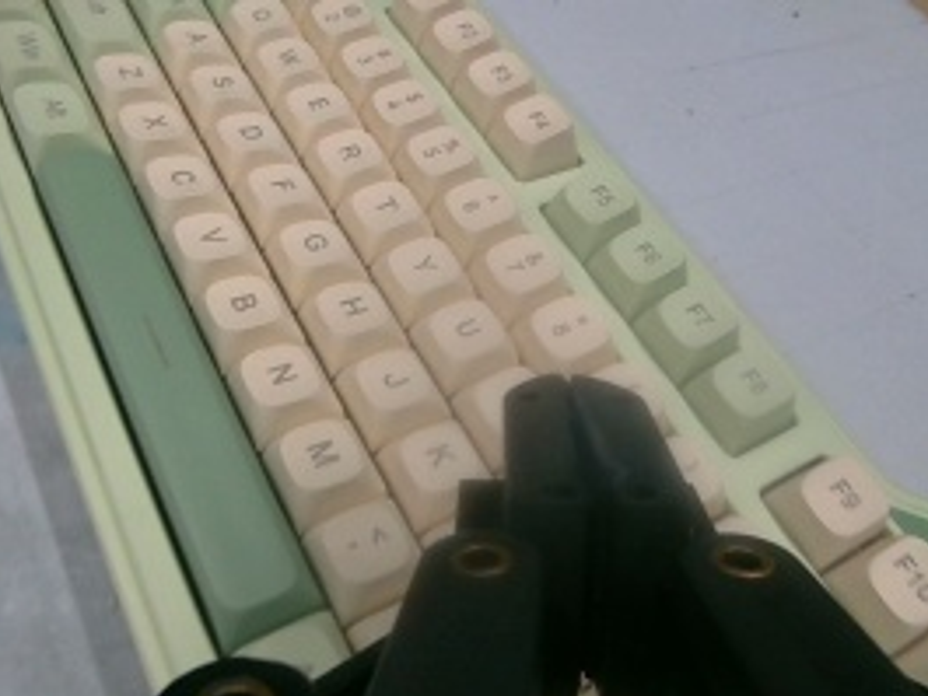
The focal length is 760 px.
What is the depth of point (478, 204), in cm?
17.2
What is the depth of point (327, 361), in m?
0.152
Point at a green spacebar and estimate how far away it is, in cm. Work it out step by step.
Location: (222, 508)
Edges: (123, 404), (213, 364)
Span in the image = sqrt((213 - 123)^2 + (404 - 364)^2) = 98 px
Real span ≈ 1.7 cm
Distance = focal length * real span / span in the image = 760 * 1.7 / 98 = 13.2 cm
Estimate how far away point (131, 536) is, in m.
0.131
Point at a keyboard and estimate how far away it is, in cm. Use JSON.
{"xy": [330, 232], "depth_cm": 16.5}
